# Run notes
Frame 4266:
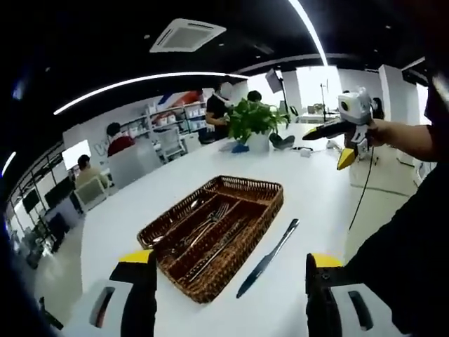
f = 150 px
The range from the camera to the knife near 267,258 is 0.262 metres.
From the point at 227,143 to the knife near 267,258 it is 1.019 metres.
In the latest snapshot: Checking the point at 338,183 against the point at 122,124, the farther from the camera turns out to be the point at 122,124.
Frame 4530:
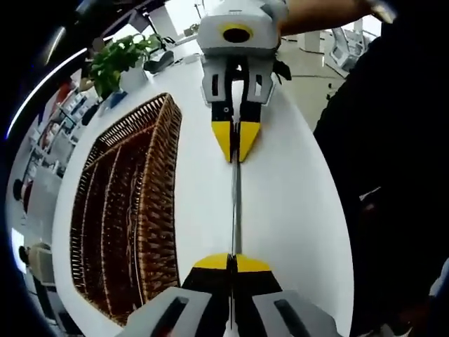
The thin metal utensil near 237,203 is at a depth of 0.152 metres.
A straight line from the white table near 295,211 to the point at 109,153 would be 0.296 metres long.
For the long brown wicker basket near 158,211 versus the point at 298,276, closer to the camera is the point at 298,276.
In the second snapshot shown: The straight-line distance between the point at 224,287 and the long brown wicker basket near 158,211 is 0.108 metres.
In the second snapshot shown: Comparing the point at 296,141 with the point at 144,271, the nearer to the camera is the point at 144,271.
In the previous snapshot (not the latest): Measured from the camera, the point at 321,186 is 0.430 metres away.
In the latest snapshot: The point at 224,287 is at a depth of 0.063 metres.
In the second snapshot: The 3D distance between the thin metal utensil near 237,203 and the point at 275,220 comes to 0.043 metres.
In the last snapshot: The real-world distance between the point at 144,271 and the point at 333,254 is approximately 0.174 metres.
